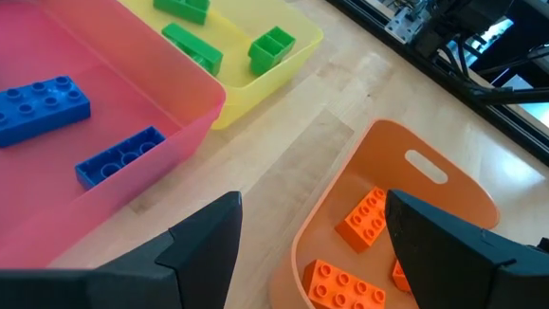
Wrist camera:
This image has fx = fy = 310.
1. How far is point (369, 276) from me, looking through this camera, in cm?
It's roughly 27.0 cm from the lens.
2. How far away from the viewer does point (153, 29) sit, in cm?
Roughly 25.0 cm.
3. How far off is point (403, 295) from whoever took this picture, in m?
Close to 0.270 m.
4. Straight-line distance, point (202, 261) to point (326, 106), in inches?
13.6 in or so.
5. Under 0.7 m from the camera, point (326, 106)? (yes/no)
yes
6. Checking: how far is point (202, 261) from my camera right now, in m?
That's 0.072 m.
